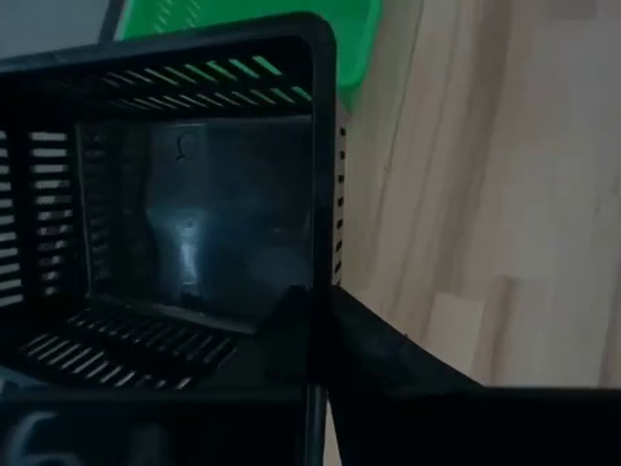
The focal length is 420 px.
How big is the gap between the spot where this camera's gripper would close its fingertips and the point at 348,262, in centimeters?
30.0

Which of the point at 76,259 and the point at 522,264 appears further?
the point at 522,264

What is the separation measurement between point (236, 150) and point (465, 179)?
28.1 cm

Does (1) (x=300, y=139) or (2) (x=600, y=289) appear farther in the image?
(2) (x=600, y=289)

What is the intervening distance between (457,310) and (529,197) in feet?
0.388

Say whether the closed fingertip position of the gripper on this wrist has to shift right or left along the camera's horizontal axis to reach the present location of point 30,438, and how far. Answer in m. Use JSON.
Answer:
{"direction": "left", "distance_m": 0.026}

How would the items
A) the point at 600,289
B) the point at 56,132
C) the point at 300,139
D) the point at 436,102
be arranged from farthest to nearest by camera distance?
the point at 436,102, the point at 600,289, the point at 56,132, the point at 300,139

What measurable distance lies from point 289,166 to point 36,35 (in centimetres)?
191.7

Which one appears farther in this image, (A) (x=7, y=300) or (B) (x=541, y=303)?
(B) (x=541, y=303)

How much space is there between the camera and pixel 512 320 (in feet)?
1.216

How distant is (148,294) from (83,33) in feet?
5.653

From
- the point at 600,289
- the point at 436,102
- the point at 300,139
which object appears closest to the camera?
the point at 300,139

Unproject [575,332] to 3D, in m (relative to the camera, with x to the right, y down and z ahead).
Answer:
(0.219, 0.082, 0.360)

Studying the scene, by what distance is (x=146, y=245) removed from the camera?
7.61 inches

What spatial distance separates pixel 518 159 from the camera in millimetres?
389

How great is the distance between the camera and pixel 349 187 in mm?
418

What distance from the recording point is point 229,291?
0.598ft

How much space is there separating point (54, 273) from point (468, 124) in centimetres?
36.3

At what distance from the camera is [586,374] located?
0.354 meters

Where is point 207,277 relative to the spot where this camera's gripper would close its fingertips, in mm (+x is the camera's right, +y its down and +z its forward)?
(-49, 0, 75)

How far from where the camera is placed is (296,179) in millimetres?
169

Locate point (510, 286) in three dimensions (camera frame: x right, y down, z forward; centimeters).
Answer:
(17.3, 4.7, 37.5)

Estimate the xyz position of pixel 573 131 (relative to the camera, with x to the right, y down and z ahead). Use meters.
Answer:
(0.231, -0.089, 0.383)

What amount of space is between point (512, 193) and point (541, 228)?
0.038 metres

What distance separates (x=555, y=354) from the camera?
36.0 cm

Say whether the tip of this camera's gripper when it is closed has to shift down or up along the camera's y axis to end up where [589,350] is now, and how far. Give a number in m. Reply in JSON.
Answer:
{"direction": "down", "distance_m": 0.076}

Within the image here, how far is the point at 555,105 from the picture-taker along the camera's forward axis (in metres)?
0.389
